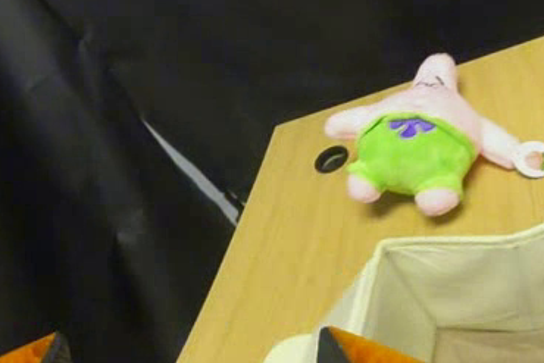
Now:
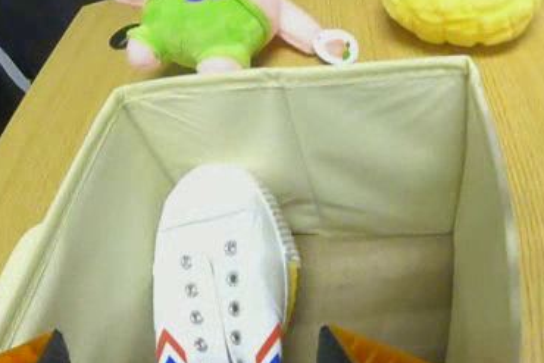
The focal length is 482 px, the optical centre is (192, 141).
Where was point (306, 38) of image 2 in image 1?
[506, 154]
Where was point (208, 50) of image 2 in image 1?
[425, 182]
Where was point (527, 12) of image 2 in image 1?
out of view
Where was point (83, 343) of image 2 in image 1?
out of view
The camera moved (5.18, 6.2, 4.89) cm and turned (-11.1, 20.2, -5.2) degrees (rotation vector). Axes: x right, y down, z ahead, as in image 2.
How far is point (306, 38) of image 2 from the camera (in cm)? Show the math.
Match in image 1: (506, 154)
Lens distortion: too large to triangulate
Depth by eye ~ 48.7 cm
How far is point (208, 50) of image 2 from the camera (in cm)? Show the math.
Match in image 1: (425, 182)
Lens distortion: too large to triangulate
Depth by eye ~ 45.7 cm
